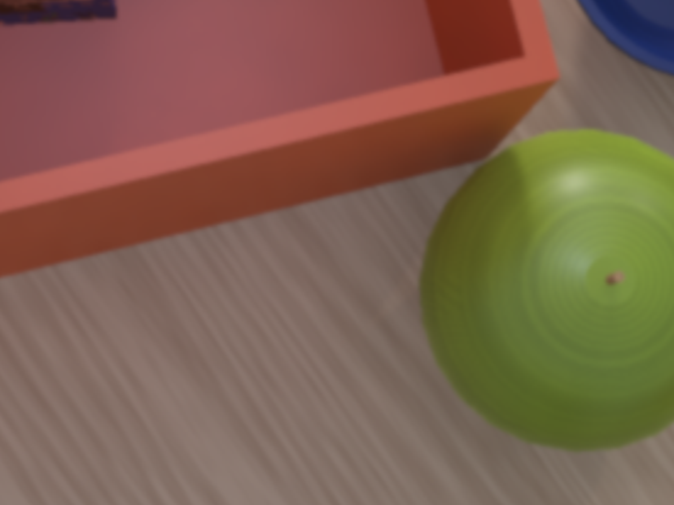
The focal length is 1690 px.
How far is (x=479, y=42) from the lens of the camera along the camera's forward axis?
0.407m

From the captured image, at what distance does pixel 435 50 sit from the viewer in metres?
0.475

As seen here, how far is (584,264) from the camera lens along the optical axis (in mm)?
398

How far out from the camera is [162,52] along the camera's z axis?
1.549 ft

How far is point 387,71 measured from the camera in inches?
18.67
